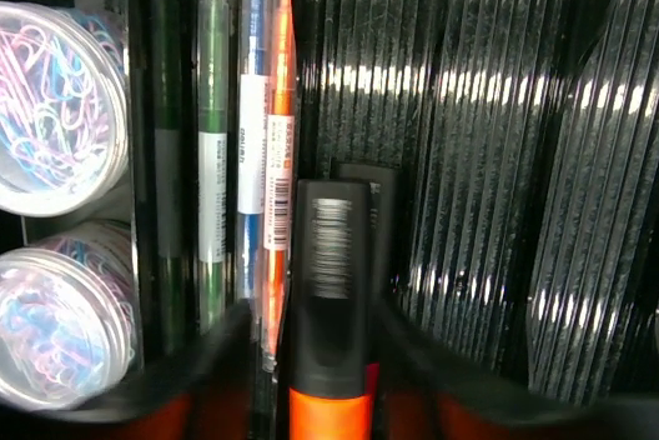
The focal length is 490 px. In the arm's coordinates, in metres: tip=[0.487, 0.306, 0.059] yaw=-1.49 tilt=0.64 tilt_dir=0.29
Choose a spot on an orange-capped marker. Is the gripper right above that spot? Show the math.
Orange-capped marker: at (330, 296)
Going straight down, the gripper lands at: (322, 284)
Offset right in the picture ≈ 0.003 m
Offset up in the picture ≈ -0.004 m
Picture right, in the arm's axes = (cos(yaw), sin(yaw)) = (cos(-1.49), sin(-1.49)) = (0.081, -0.997)
Picture up, in the arm's axes = (-sin(yaw), cos(yaw)) = (0.997, 0.081)
Move = offset right × picture right + offset up × picture up = 0.003 × (0.081, -0.997) + (-0.004) × (0.997, 0.081) = (-0.004, -0.003) m
Goal = tip + move = (0.487, 0.306) + (-0.004, -0.003) = (0.483, 0.303) m
Distance to move = √((-0.004)² + (-0.003)²) = 0.005 m
Lined up (within 0.02 m)? 0.005 < 0.02, so yes
